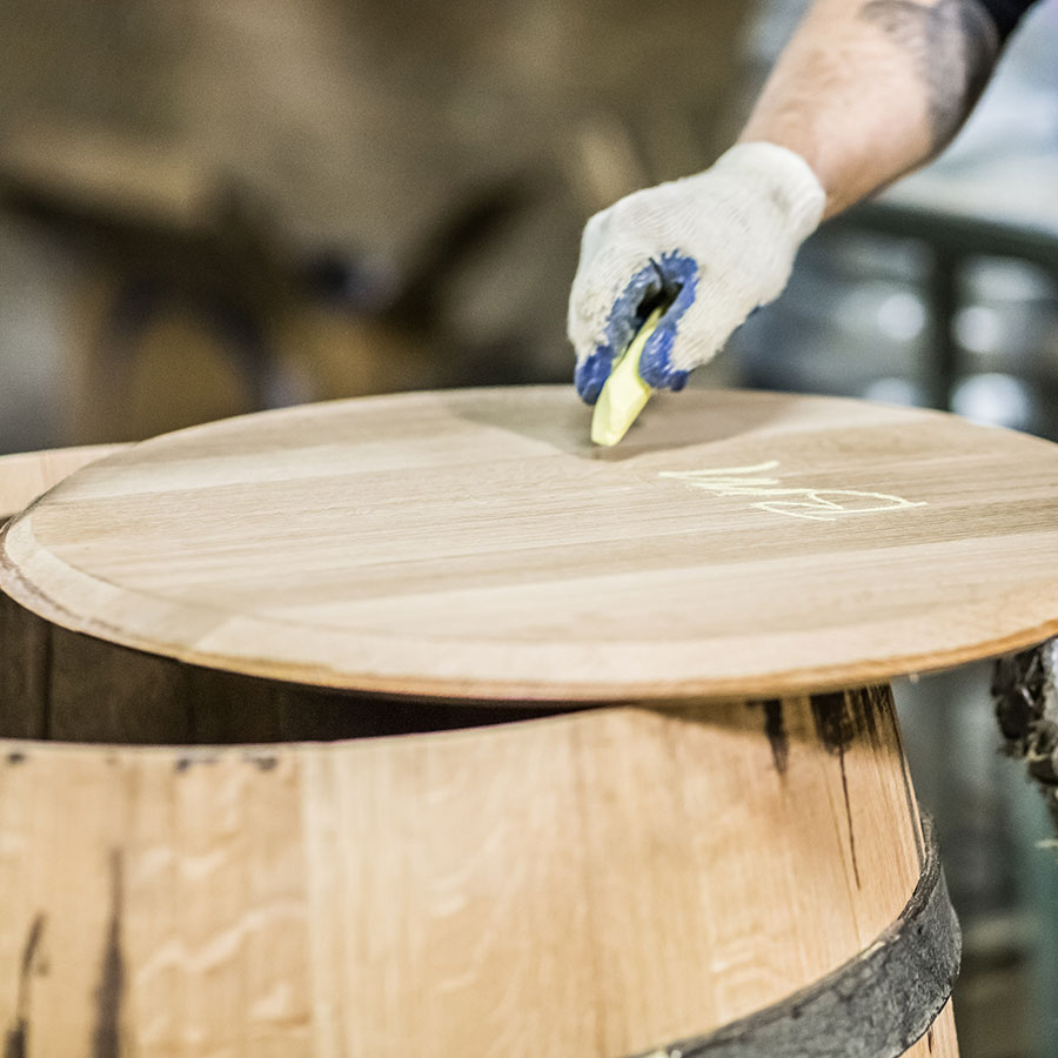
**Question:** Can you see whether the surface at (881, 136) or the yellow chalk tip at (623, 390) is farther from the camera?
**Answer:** the surface at (881, 136)

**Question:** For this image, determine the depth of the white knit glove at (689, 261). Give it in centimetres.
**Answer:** roughly 99.0 cm

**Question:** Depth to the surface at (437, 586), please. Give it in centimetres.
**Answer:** roughly 76.5 cm

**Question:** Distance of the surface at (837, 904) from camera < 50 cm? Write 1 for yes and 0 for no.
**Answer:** 0

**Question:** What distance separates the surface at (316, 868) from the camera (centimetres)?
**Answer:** roughly 69.6 cm

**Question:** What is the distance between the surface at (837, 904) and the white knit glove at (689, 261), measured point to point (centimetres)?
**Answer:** roughly 36.9 cm

